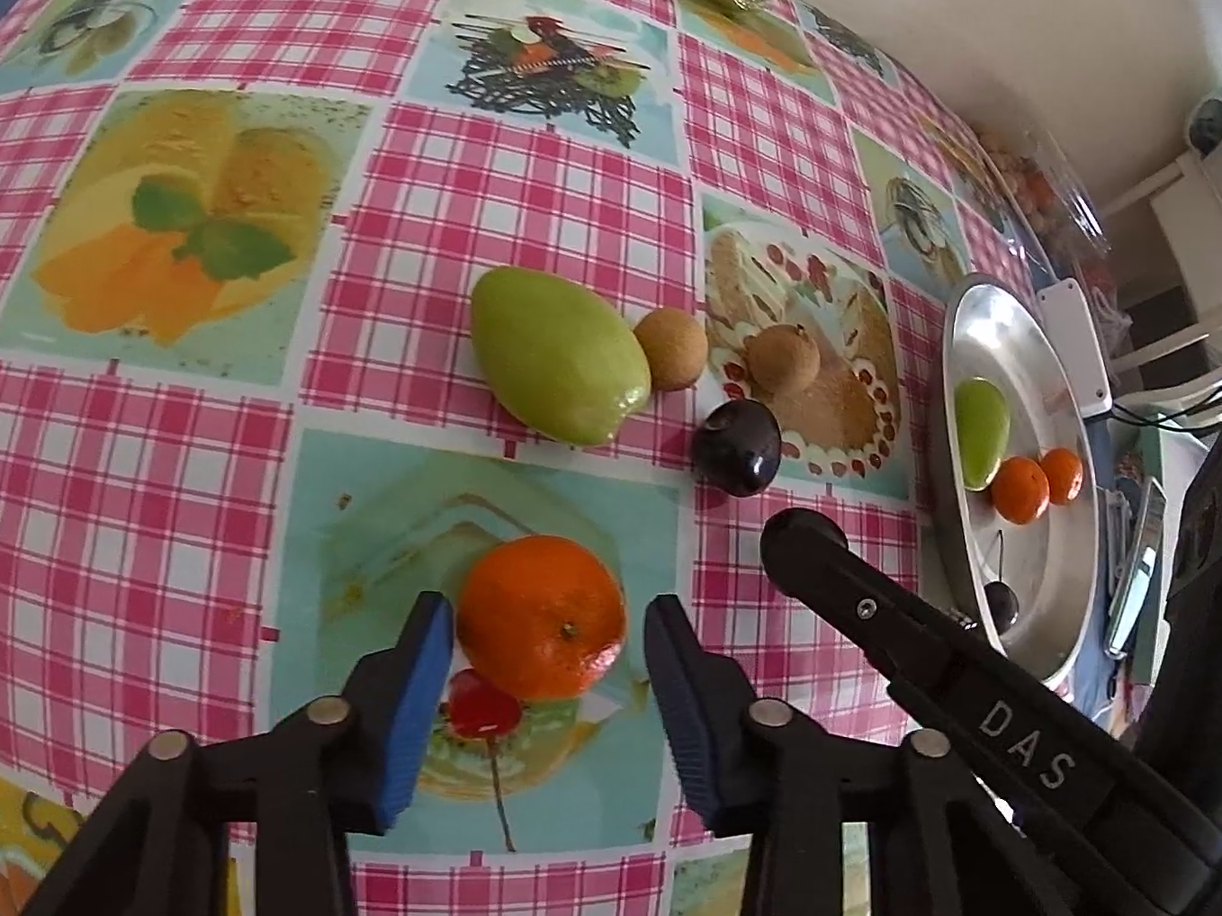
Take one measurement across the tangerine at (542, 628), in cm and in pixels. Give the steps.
True span ≈ 3.9 cm
Opposite edges: (529, 535), (553, 701)
Span in the image = sqrt((553 - 529)^2 + (701 - 535)^2) = 168 px
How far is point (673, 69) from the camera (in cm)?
22.1
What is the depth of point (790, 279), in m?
0.21
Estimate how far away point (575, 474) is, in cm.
16.1
